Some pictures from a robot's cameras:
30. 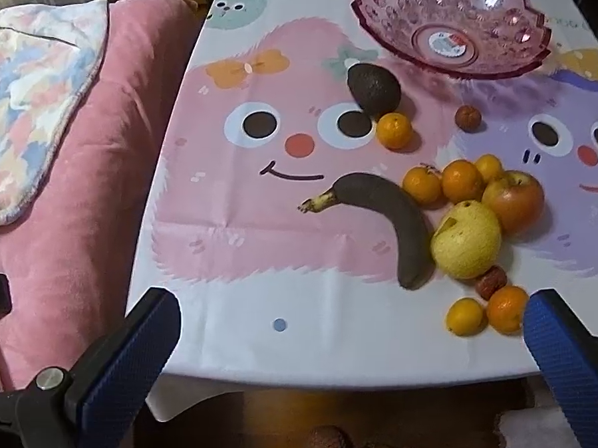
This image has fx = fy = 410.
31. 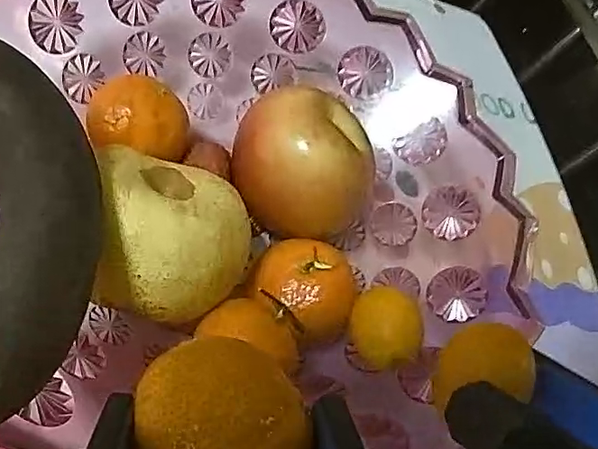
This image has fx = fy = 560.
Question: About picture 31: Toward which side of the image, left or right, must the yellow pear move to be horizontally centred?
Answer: right

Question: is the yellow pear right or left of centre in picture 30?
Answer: right

